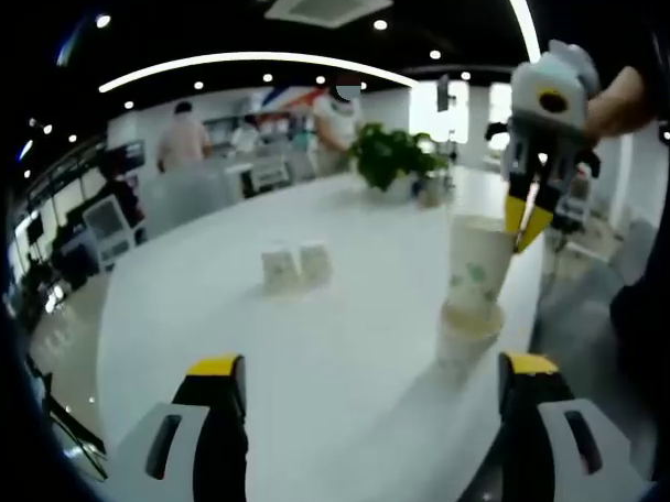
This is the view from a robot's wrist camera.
(1) Based on this photo, what's the distance between the white table located at (x=353, y=305) and the surface at (x=449, y=215)?
Solution: Approximately 53 cm
(2) Tell me if the white table located at (x=353, y=305) is nearer to the camera than 20 cm. (Y/N)
Solution: N
(3) distance from camera to the surface at (x=322, y=244)?
Solution: Approximately 41 cm
(4) what is distance of the surface at (x=410, y=88) to the camera
Solution: Approximately 463 cm
